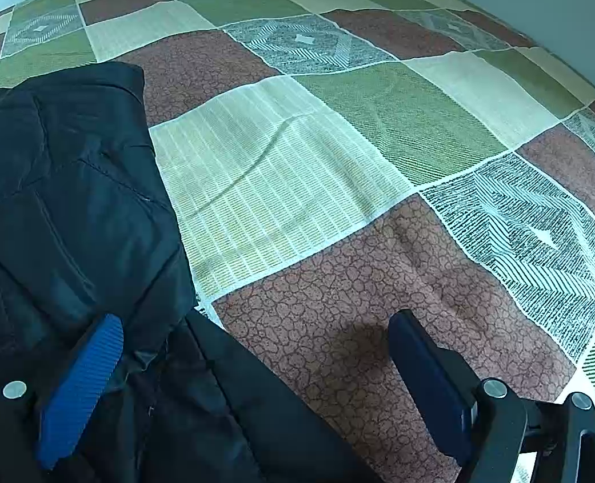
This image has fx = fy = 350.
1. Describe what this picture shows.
A dark quilted jacket lies on a patchwork-patterned cover with green, brown and cream squares, with two blue-padded gripper fingers at the bottom of the view.
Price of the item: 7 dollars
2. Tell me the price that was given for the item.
The price given is 7 dollars.
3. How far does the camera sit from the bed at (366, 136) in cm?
16.8 cm.
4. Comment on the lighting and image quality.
The scene is fairly clear with a cool bluish-green tint, and the dark jacket shows little detail in its shadows.
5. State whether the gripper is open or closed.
It is open.
